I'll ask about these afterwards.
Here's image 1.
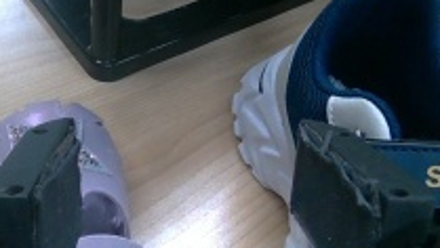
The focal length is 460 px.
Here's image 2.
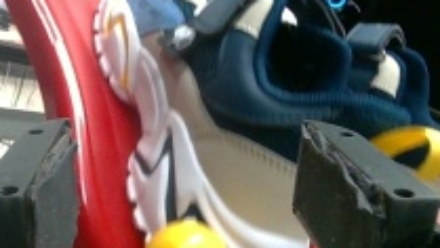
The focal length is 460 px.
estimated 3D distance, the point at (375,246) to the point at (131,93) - 17.1 cm
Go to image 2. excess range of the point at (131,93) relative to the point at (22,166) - 14.9 cm
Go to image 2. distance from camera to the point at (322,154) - 9.8 cm
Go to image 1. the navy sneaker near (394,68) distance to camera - 22.4 cm
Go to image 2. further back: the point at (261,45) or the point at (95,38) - the point at (95,38)
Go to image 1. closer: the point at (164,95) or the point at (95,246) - the point at (95,246)
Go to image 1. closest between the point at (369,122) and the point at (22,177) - the point at (22,177)
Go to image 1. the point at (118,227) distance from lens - 17.7 cm
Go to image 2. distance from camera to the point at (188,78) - 20.1 cm
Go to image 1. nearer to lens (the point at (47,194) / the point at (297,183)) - the point at (47,194)
